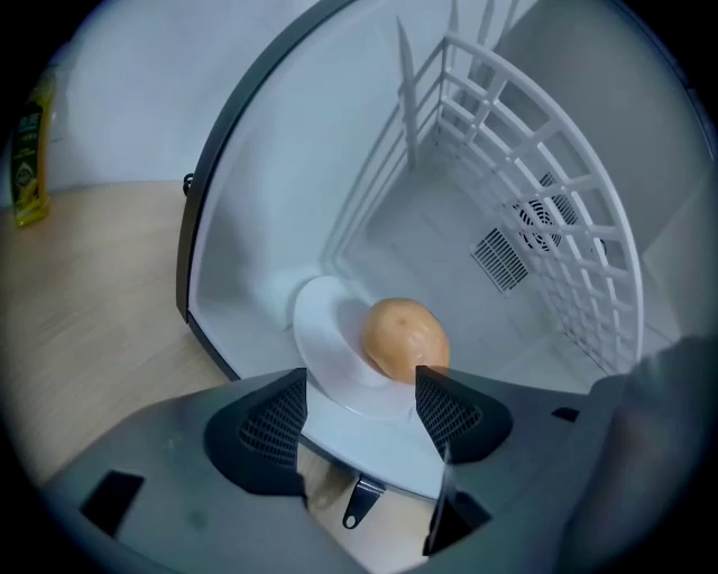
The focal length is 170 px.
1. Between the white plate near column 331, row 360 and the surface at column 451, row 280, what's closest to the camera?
The white plate near column 331, row 360.
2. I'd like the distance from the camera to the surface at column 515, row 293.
Approx. 19.6 centimeters.
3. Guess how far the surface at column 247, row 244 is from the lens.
Approx. 8.1 centimeters.
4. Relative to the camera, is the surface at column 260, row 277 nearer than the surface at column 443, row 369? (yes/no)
No.
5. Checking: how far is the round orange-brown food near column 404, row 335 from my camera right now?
Approx. 12.6 centimeters.
